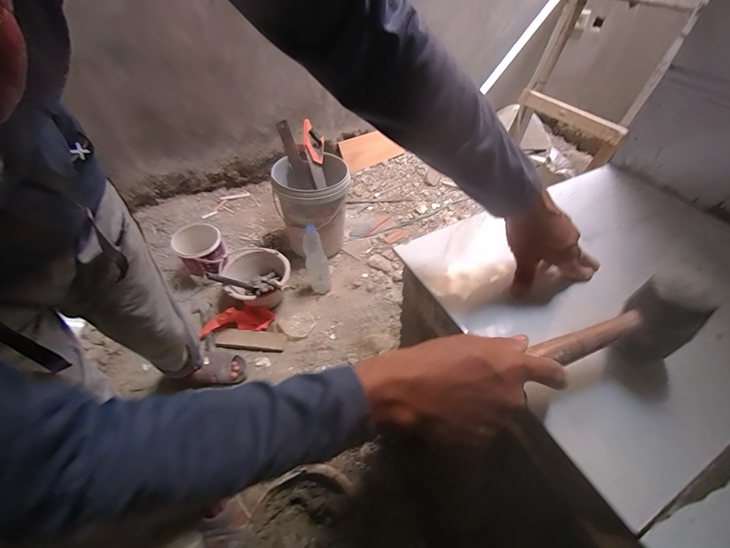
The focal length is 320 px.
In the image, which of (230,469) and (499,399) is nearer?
(230,469)

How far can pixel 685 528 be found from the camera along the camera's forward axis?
26.1cm

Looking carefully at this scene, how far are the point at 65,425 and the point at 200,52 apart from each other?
161.3 centimetres

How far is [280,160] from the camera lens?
4.514ft

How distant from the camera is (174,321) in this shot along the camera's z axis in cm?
74.2

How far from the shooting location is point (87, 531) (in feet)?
2.725

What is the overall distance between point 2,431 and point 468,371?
28.7 cm

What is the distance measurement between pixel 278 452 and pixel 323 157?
4.456 feet

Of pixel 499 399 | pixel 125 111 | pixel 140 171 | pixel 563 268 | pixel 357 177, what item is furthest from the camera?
pixel 357 177

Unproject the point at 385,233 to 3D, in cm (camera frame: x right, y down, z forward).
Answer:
(10.7, -20.7, 163.4)

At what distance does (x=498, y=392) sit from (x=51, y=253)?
0.599m

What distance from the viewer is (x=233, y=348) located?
47.17 inches

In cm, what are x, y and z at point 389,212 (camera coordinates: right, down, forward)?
(13.8, -34.2, 177.1)

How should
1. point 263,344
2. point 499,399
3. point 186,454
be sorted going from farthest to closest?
point 263,344
point 499,399
point 186,454

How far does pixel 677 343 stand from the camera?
314 millimetres

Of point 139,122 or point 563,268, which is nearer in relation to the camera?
point 563,268

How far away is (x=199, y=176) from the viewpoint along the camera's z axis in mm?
1665

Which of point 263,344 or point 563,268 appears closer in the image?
point 563,268

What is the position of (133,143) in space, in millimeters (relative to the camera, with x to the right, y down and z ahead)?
(-1043, -589, 1430)

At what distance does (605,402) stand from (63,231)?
2.347 ft

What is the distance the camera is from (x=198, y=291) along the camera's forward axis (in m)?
1.402

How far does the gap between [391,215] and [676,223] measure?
4.282 ft

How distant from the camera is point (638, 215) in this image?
54.1cm
